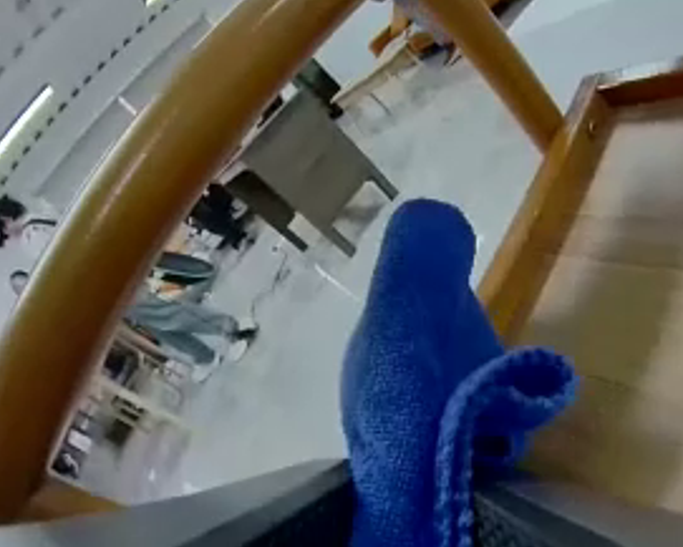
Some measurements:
I need to know: is the blue cloth located at (407,442) over 2 inches from the camera?
A: Yes
B: No
A: Yes

I'd like the distance from the camera to the point at (369,117).
A: 153.3 inches
B: 232.0 inches
A: 153.3 inches

What depth does the camera see the point at (407,223) at?
A: 9.3 inches
B: 4.3 inches
B: 4.3 inches

how far away is the blue cloth located at (407,442) from the point at (490,424)
A: 0.9 inches
B: 2.8 inches
C: 1.6 inches
D: 0.5 inches
A: 0.9 inches

Estimate depth: the point at (444,424).
A: 3.3 inches
B: 0.8 inches
C: 0.4 inches
D: 1.6 inches
A: 3.3 inches

camera to the point at (354,255) distance pls
A: 79.9 inches
B: 148.4 inches
A: 79.9 inches

